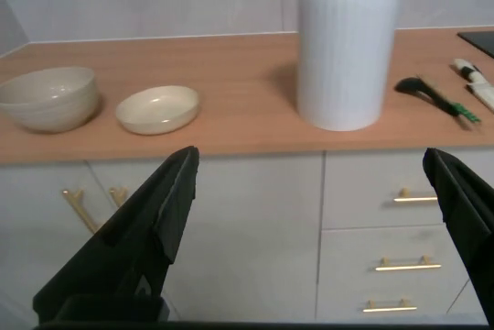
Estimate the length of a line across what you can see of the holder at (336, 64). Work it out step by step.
True size ≈ 12.8 cm
Endpoints: (298, 64), (388, 65)
Size in pixels = √((388 - 298)² + (65 - 64)²) = 90 px
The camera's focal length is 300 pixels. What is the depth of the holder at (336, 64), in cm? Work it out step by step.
Distance from the camera = focal length × true size / size in pixels = 300 × 12.8 / 90 = 42.7 cm
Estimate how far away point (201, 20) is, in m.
0.877
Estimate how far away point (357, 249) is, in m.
0.665
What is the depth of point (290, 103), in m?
0.534
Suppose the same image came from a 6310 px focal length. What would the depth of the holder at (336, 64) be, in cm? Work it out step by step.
Distance from the camera = focal length × true size / size in pixels = 6310 × 12.8 / 90 = 897.4 cm
